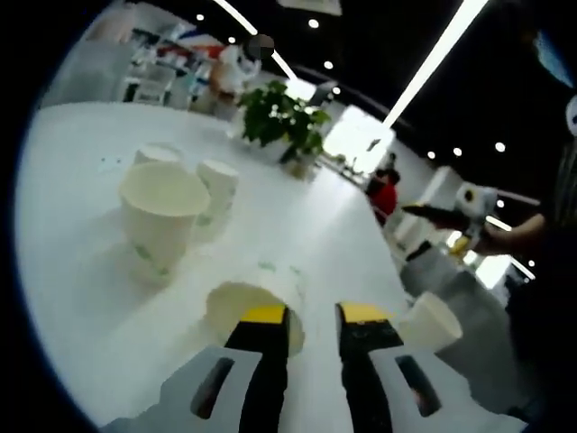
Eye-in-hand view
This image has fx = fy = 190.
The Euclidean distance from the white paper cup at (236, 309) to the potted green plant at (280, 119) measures 61.8 cm.
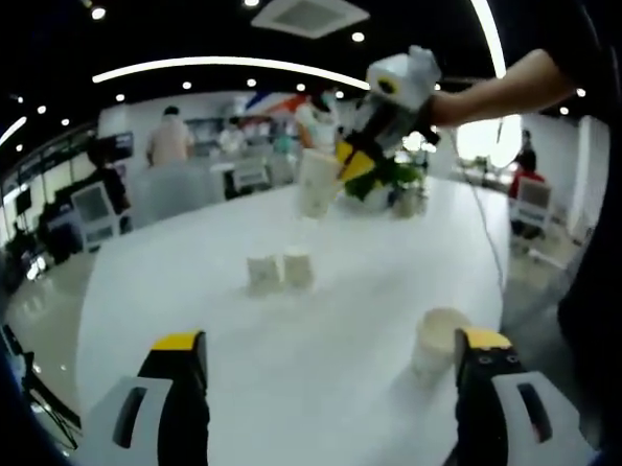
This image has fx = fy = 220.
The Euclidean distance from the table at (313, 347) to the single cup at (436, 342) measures 18.8 cm.
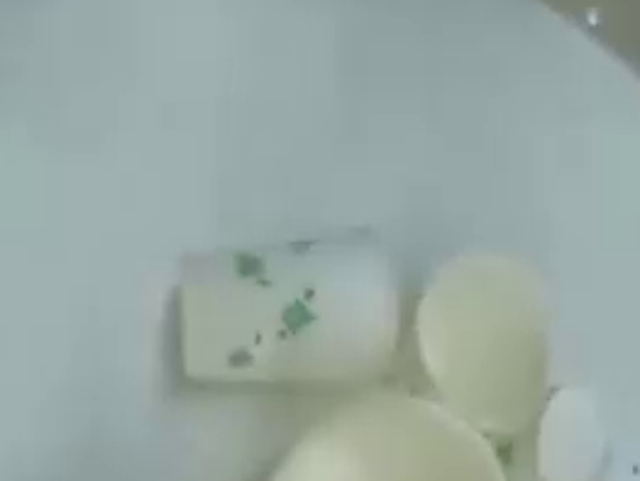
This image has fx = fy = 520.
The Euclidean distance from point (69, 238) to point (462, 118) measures 28.4 cm.
